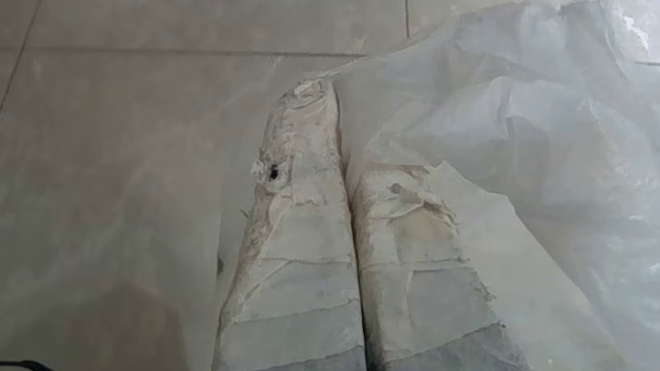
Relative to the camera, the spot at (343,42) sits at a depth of 0.902 m.
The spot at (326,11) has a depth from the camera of 0.929 m.
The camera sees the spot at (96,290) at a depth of 0.731 m.
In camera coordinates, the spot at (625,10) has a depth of 0.937 m.
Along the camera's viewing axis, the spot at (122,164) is 0.805 m out.
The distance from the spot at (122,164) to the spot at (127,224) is 0.092 m.
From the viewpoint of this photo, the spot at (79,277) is 0.737 m away.
